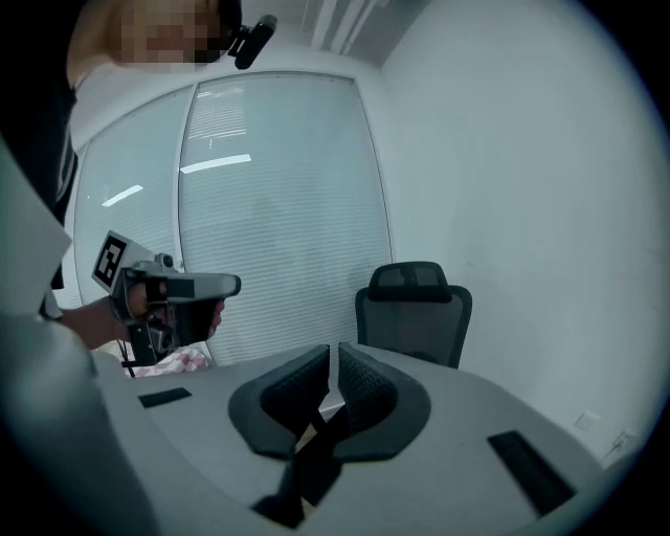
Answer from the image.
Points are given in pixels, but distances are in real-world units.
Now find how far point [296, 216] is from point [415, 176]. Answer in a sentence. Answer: The segment joining point [415, 176] and point [296, 216] has a length of 718 millimetres.
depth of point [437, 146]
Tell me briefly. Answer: From the lens, point [437, 146] is about 673 millimetres away.
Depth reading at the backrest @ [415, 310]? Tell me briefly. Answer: The depth of the backrest @ [415, 310] is 645 millimetres.
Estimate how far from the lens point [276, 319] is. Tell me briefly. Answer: In camera coordinates, point [276, 319] has a depth of 764 millimetres.
